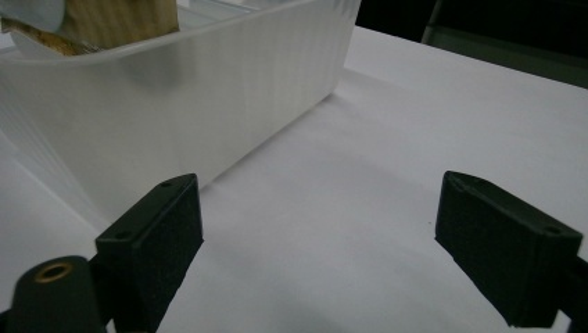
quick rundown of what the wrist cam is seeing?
A translucent whitish plastic bin sits on a white surface at the upper left, with a wood-coloured item and some other things showing at its top. Two black gripper fingers come in from the lower left and lower right with nothing between them. The background at the top right is dark.
Camera-to-surface at (57, 158) range?
about 12.5 centimetres
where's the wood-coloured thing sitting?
in the plastic bin
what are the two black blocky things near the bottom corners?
They're the gripper's own fingers.
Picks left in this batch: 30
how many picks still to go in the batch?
30 picks
The bin wall located at (174, 104) or the surface at (504, 308): which one is farther away from the camera?
the bin wall located at (174, 104)
